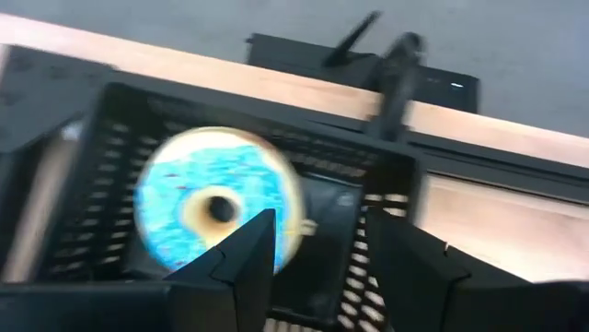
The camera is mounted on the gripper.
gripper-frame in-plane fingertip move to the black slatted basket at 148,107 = 3.4 inches to the left, 1.3 inches up.
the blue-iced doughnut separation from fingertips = 2.3 inches.
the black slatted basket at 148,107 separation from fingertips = 4.2 inches.
